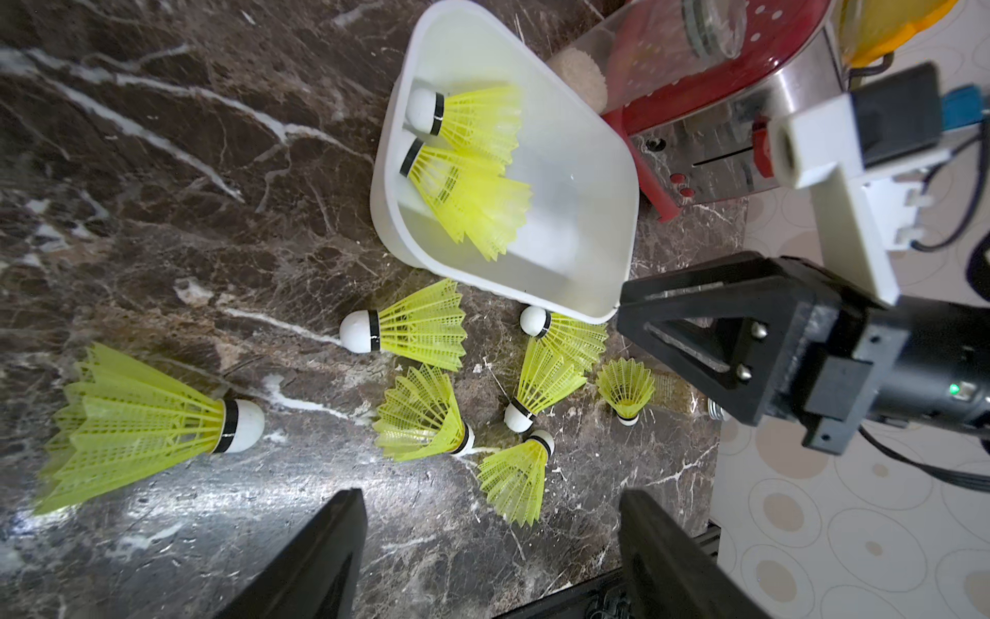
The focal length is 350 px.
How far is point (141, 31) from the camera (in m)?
0.173
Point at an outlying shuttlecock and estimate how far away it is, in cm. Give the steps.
Pixel: (513, 469)
Opposite edges: (479, 466), (544, 480)
Size in pixels = √((544 - 479)² + (480 - 466)²) = 66 px
Real size ≈ 5.9 cm
Depth = focal length · real size / size in pixels = 350 · 5.9 / 66 = 31.3 cm
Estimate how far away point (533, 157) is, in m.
0.334
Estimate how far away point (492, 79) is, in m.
0.260
